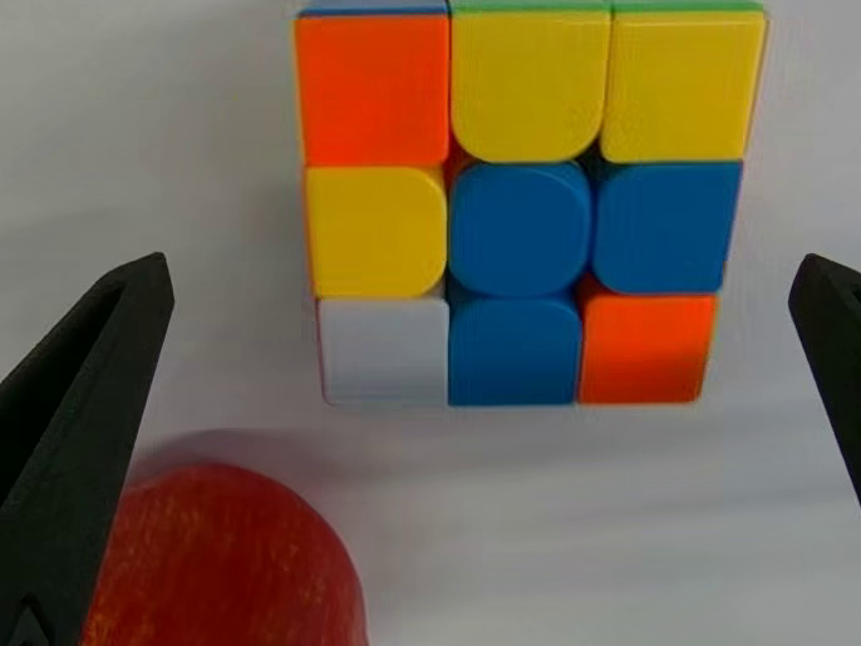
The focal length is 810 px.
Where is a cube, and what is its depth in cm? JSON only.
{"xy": [522, 191], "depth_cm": 13.4}
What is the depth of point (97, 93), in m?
0.195
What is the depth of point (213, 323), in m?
0.217
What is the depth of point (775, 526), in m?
0.255
